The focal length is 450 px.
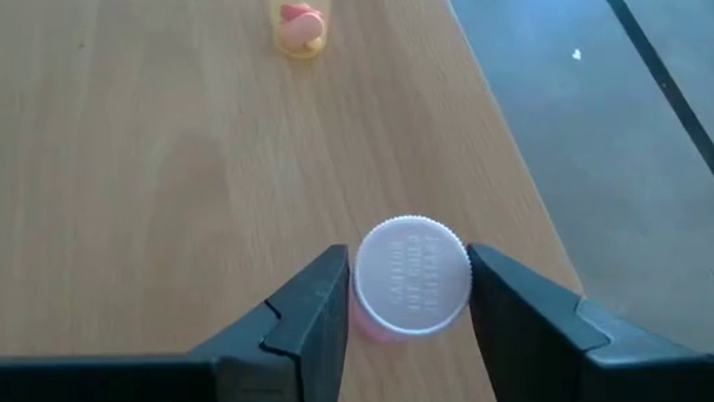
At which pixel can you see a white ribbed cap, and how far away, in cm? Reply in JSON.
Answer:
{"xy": [407, 282], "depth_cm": 9.5}

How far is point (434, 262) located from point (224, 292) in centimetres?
8.4

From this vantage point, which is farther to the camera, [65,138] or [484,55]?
[484,55]

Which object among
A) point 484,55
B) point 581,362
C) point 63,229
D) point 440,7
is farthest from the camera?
point 484,55

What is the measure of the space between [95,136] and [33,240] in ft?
0.134

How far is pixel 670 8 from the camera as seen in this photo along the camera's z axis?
5.231ft

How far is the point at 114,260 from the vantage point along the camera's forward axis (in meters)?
0.151

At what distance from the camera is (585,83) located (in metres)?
1.419

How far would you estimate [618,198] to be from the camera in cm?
128.3

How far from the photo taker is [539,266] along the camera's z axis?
0.167 m

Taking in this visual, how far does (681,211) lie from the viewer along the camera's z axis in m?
1.298

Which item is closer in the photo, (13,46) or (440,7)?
(13,46)

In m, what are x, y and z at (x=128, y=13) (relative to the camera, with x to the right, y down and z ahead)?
(-0.094, -0.078, 0.185)

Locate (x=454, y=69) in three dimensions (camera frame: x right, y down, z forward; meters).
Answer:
(0.043, -0.058, 0.194)

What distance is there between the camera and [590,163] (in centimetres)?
131.3

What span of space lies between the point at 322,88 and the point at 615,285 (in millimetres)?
1262

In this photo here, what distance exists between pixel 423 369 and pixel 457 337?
0.053 feet

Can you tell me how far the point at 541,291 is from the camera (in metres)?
0.079
